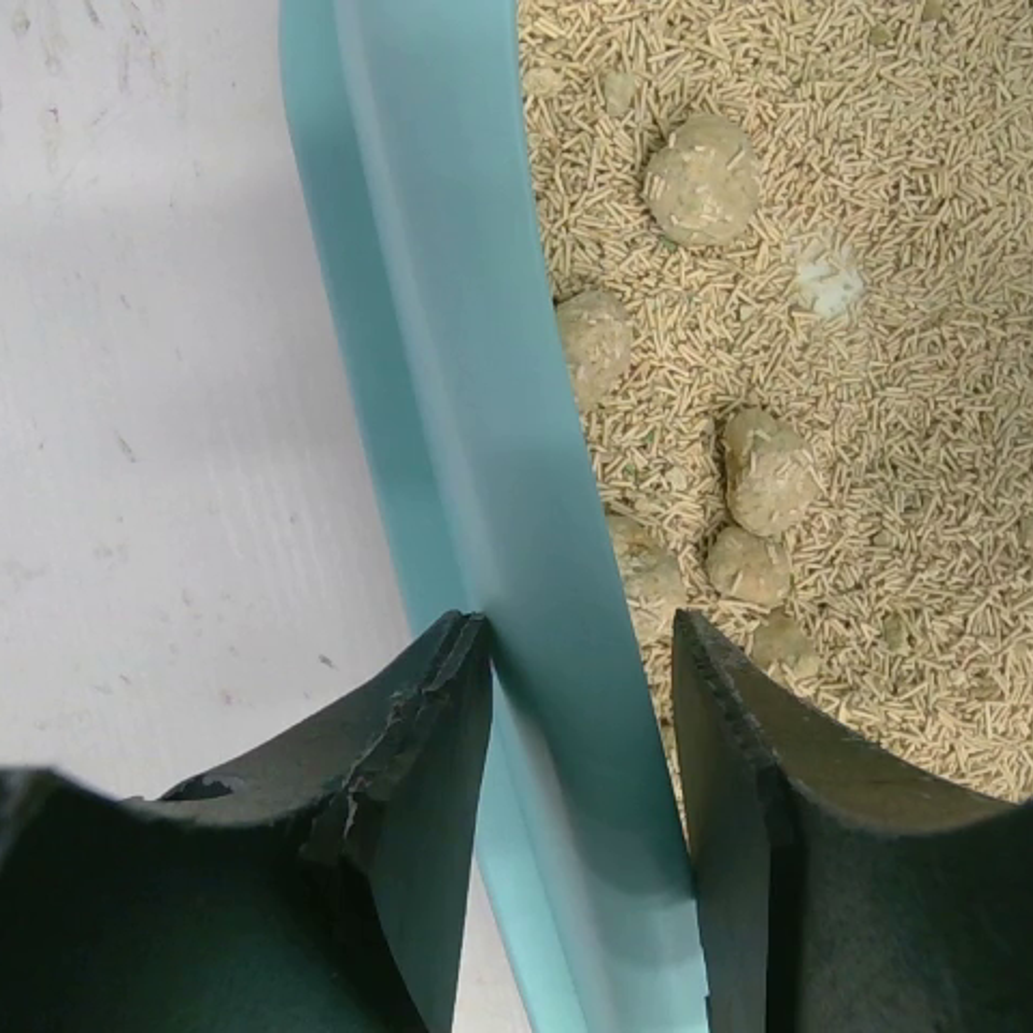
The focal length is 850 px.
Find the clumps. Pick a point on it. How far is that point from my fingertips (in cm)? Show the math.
Where the fingertips would meet: at (580, 627), depth: about 14.9 cm
Clumps: at (702, 179), depth: about 23.1 cm
Forward = object depth - fingertip depth = 23.1 - 14.9 = 8.2 cm
Right of the fingertips: about 3.4 cm
Down from the fingertips: about -11.3 cm
Straight-line distance = sqrt(forward^2 + right^2 + down^2) = sqrt(8.2^2 + 3.4^2 + (-11.3)^2) = 14.4 cm
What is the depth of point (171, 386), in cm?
25.2
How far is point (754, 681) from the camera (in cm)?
10.7
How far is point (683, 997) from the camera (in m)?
0.128
